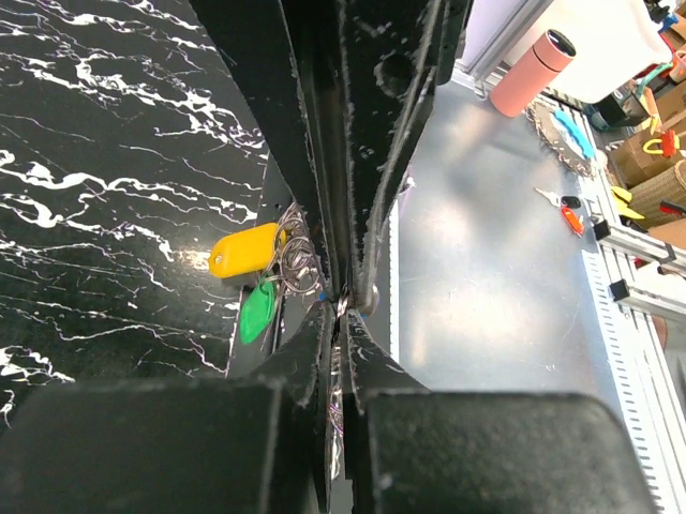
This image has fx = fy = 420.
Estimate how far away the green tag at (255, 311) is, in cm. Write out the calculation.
Real span ~ 3.0 cm
Endpoints: (242, 309), (273, 314)
Span in the image = sqrt((273 - 242)**2 + (314 - 309)**2) = 31 px
Distance from the camera = focal length * real span / span in the image = 420 * 3.0 / 31 = 40.6 cm
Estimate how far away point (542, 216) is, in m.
0.657
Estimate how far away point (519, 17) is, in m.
0.661
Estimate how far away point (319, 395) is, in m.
0.076
